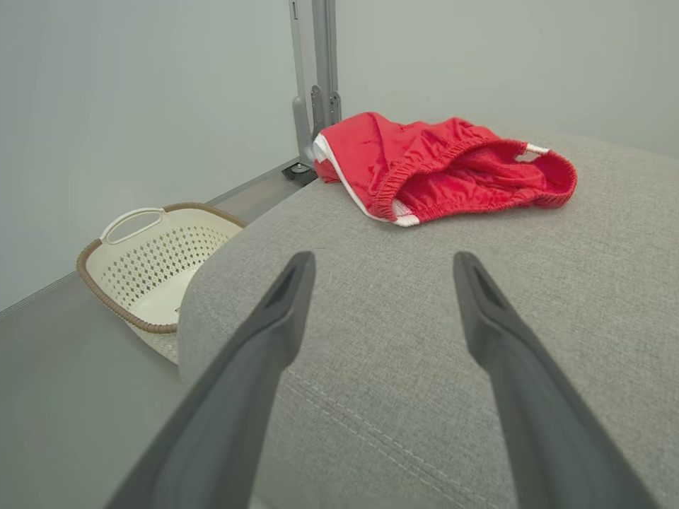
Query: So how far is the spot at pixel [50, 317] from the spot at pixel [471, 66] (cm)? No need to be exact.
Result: 97 centimeters
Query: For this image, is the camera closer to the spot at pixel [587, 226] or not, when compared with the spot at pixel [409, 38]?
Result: yes
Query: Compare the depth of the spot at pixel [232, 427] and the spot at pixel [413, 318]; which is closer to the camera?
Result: the spot at pixel [232, 427]
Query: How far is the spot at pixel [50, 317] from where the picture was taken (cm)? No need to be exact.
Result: 64 centimeters
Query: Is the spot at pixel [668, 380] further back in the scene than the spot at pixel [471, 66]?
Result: no
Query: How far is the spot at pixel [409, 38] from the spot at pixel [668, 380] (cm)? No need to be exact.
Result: 85 centimeters
